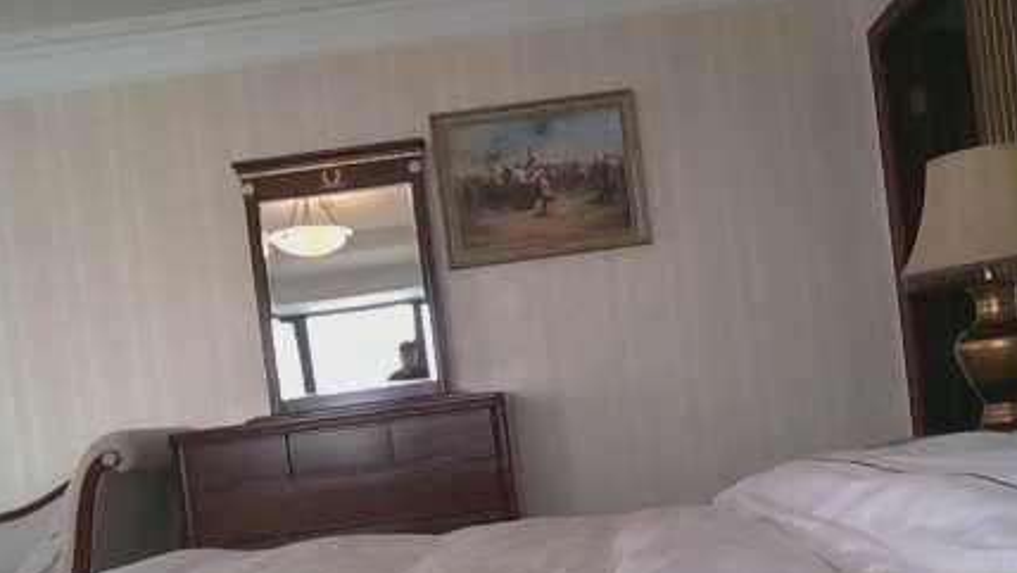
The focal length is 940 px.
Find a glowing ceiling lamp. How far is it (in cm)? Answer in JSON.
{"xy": [312, 236], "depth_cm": 345.5}
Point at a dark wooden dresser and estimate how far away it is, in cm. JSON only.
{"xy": [407, 464], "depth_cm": 306.9}
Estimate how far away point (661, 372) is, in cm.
352.1
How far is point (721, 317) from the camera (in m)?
3.519
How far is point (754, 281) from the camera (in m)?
3.518
